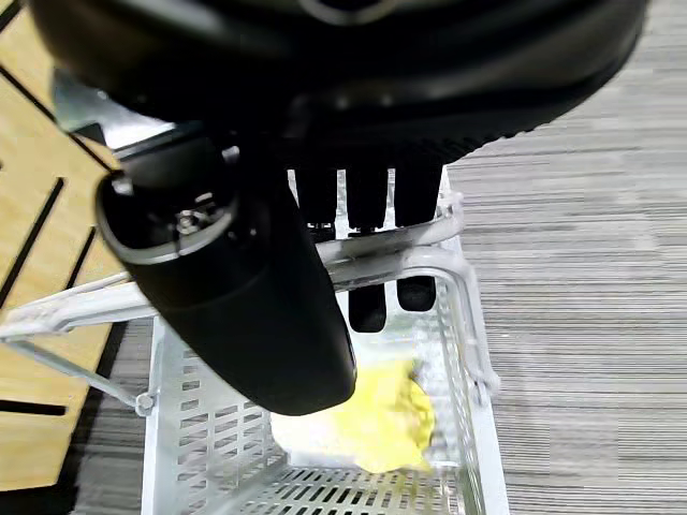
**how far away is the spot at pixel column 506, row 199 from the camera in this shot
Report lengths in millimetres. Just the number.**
712

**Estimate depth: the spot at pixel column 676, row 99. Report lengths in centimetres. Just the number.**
74.9

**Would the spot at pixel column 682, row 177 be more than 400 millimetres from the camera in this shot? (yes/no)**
yes

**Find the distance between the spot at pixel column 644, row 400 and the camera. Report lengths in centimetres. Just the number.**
50.5

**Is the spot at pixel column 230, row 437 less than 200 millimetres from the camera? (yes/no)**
no

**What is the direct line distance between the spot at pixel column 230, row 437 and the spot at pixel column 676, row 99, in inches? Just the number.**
45.3

